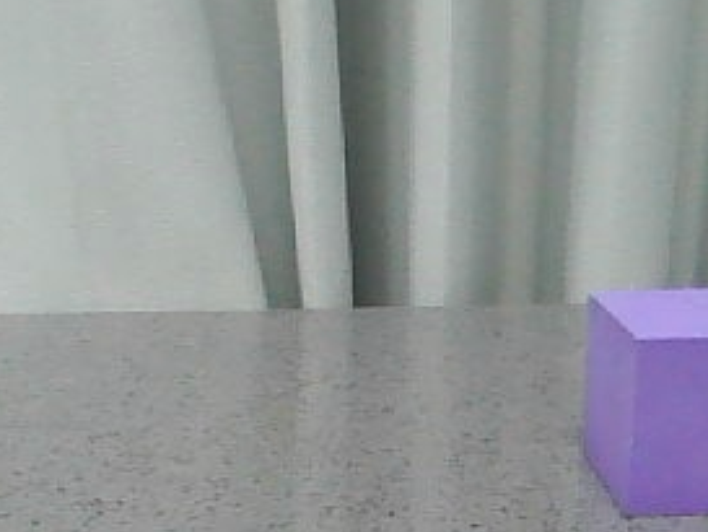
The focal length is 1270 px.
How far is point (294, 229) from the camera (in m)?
0.67
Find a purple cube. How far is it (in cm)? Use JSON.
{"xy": [704, 377], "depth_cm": 39.3}
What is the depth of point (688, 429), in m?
0.40
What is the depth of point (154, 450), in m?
0.47
